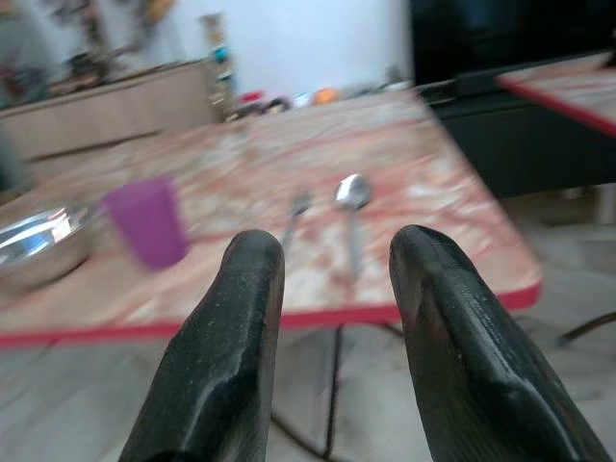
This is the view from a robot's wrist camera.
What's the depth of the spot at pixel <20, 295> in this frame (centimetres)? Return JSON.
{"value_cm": 40.6}

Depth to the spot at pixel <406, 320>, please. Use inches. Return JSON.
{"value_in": 3.7}

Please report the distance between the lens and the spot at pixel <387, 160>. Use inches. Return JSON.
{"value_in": 22.0}

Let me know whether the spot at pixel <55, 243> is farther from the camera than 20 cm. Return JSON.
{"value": true}

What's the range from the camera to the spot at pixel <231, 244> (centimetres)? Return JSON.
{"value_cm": 9.6}

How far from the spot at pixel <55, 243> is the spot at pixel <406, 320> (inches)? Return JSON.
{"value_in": 17.0}

